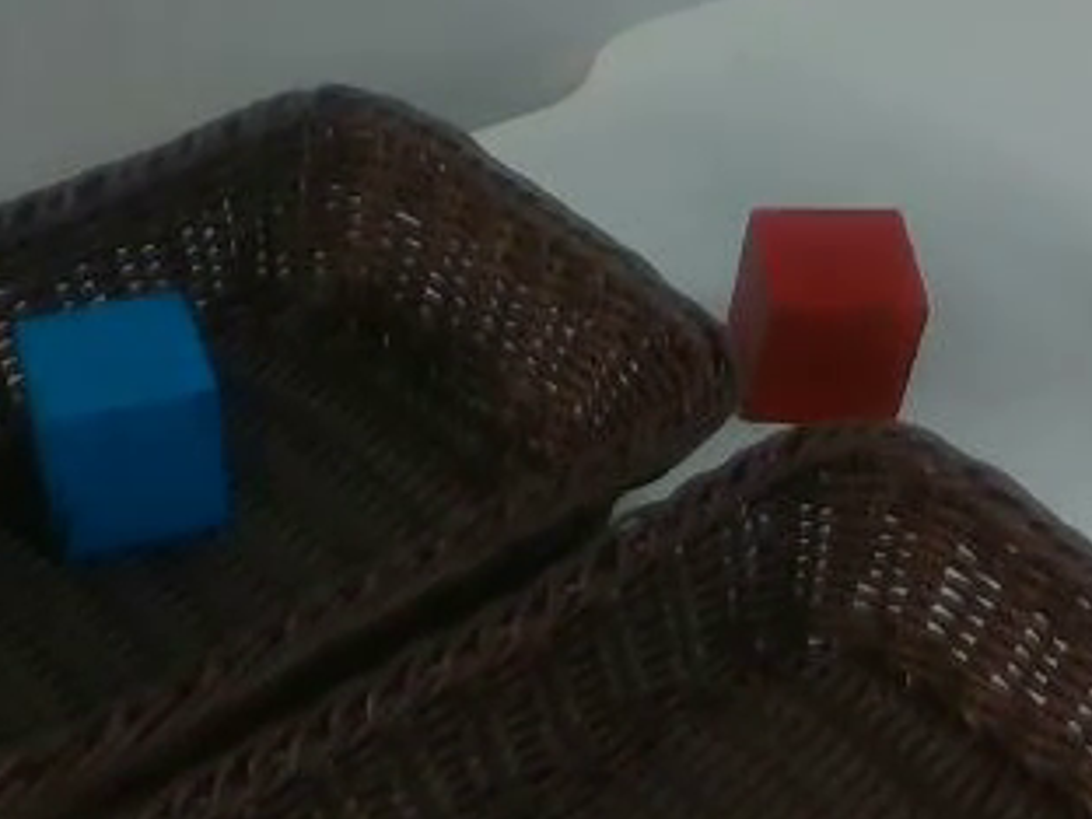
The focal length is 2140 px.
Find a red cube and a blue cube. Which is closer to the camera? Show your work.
Red cube: at (827, 316), depth ≈ 65.3 cm
Blue cube: at (117, 379), depth ≈ 58.1 cm
Depths: 58.1 < 65.3
Closer to the camera: blue cube
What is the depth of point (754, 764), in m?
0.574
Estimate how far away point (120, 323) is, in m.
0.598
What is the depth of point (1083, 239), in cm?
76.0
